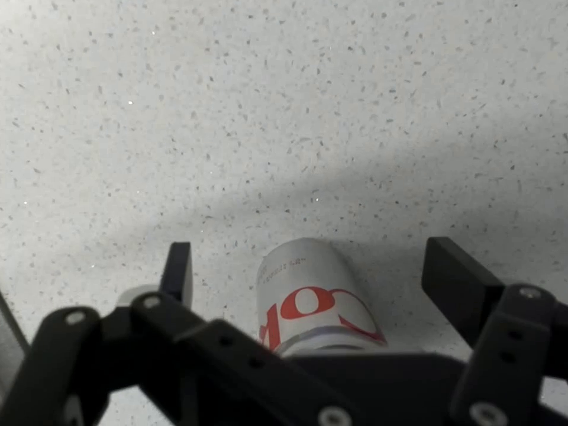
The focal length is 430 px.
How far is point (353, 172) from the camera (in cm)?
24.4
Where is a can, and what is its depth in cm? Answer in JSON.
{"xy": [313, 312], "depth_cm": 19.0}
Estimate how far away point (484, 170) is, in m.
0.240
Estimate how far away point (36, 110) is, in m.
0.242
